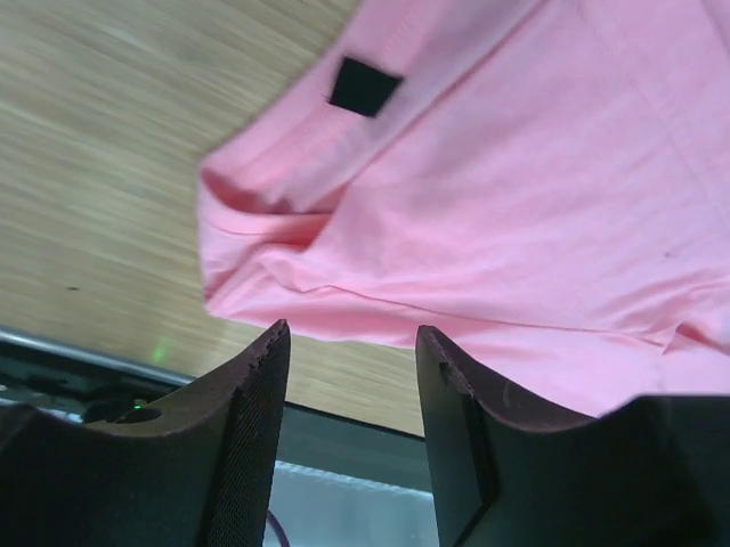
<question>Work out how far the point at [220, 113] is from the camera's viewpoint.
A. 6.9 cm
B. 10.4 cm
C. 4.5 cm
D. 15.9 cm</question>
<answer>D.</answer>
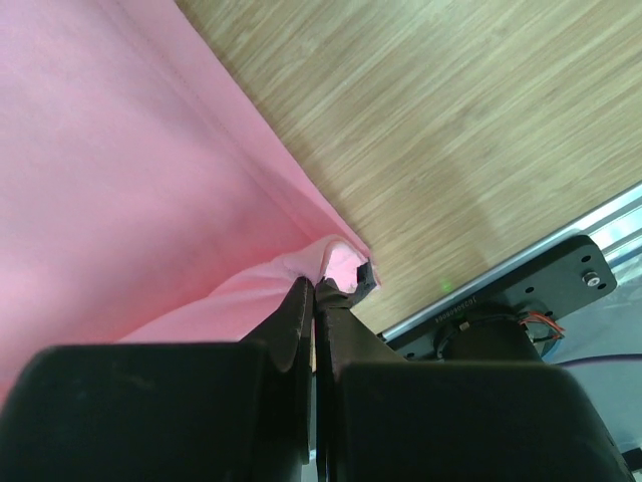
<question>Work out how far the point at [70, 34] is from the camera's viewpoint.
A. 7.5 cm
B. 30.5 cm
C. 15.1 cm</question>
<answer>C.</answer>
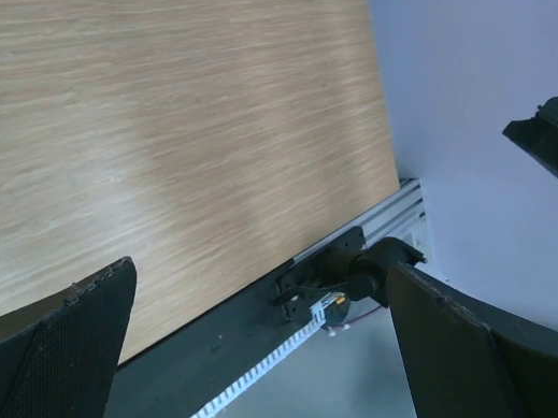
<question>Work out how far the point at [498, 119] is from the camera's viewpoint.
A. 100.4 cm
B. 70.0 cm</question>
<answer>B.</answer>
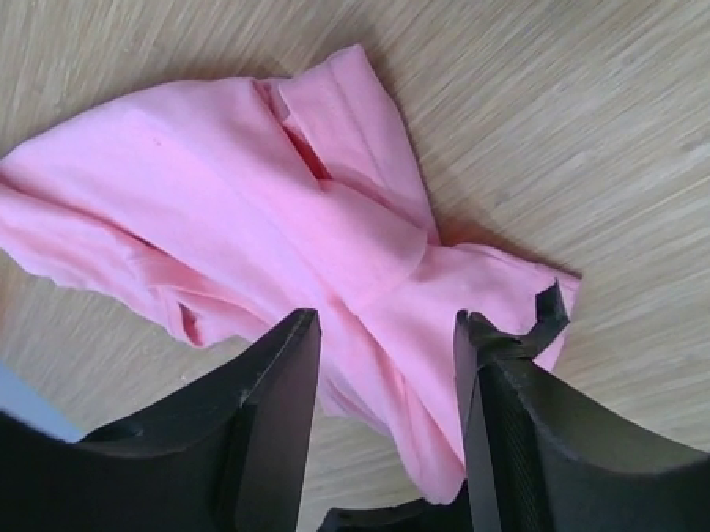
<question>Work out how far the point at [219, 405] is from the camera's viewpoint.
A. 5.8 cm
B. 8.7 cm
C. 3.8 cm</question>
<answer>B.</answer>
